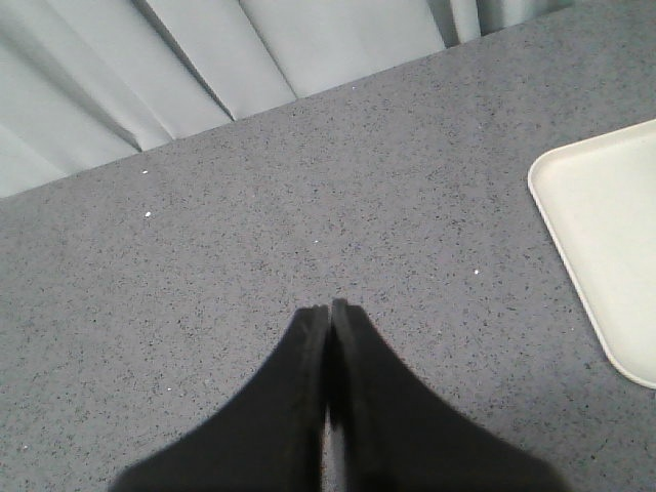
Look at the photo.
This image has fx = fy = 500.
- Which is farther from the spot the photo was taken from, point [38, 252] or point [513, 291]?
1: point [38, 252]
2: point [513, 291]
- 1: point [38, 252]
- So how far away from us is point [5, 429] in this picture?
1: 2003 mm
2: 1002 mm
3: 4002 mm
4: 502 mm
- 4: 502 mm
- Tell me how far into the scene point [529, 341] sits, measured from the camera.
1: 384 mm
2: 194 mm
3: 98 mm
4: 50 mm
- 1: 384 mm
